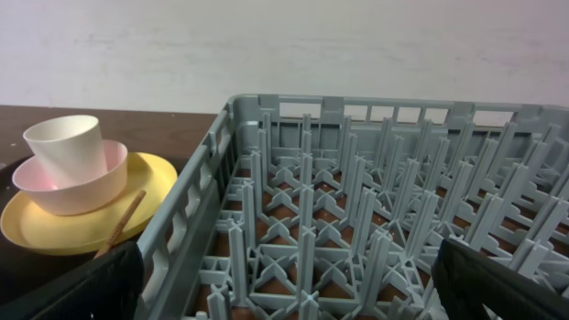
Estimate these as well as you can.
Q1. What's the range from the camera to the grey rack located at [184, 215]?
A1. 24.7cm

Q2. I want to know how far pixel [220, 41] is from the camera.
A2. 54.6cm

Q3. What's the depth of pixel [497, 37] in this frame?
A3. 50.6cm

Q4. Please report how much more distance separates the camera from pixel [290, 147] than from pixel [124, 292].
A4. 36.5cm

